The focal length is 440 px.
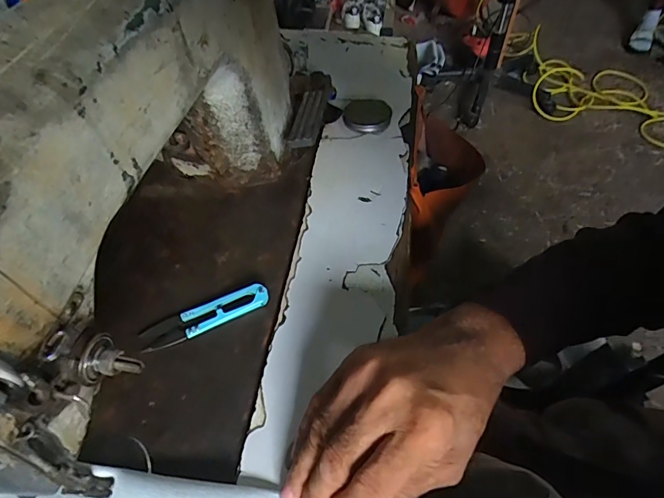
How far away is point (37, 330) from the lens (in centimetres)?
17.0

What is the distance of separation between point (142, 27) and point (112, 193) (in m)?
0.084

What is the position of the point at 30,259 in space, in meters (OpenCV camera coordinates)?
(-0.111, 0.004, 0.162)

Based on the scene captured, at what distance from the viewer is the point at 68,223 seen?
17.9 cm

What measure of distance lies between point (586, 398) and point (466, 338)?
1.448 ft

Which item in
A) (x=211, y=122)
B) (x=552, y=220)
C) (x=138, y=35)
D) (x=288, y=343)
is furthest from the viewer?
(x=552, y=220)

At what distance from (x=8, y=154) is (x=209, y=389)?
8.59 inches

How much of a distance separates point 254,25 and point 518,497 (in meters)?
0.478

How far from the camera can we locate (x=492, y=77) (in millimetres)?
1762

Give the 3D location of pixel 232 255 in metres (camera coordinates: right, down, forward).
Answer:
(-0.090, 0.006, 0.396)

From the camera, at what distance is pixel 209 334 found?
0.346m

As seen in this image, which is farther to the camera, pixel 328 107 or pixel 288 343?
pixel 328 107

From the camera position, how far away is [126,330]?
0.345 m

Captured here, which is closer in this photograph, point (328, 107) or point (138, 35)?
point (138, 35)

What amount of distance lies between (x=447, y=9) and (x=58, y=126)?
2670 mm

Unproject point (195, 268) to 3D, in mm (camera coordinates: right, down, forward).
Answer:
(-121, 17, 390)

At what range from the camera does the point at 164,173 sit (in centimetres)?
46.3

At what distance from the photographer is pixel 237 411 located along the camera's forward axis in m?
0.307

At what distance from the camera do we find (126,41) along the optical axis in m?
0.205

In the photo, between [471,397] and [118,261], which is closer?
[471,397]

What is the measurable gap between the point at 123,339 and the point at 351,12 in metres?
2.361

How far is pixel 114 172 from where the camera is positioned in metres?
0.204

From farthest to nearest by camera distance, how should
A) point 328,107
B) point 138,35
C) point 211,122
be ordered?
point 328,107 → point 211,122 → point 138,35
